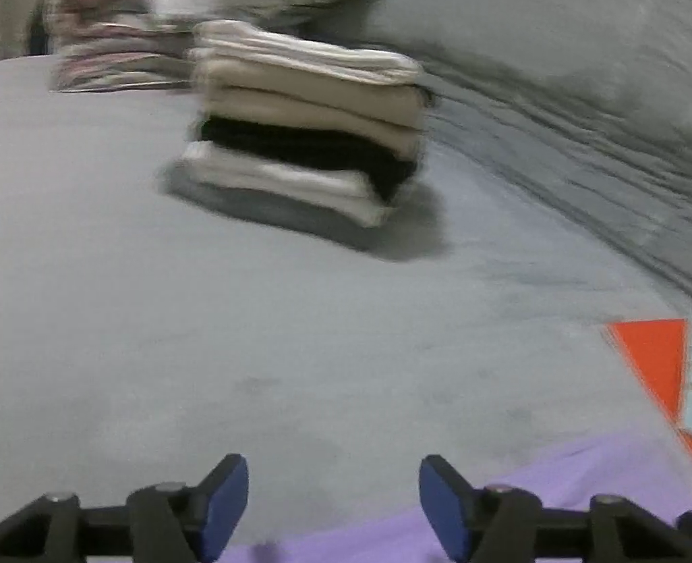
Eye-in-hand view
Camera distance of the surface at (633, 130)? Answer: Roughly 53.4 cm.
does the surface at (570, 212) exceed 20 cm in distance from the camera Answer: yes
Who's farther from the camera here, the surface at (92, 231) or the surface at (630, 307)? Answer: Looks like the surface at (630, 307).
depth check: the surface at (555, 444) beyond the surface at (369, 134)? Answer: no
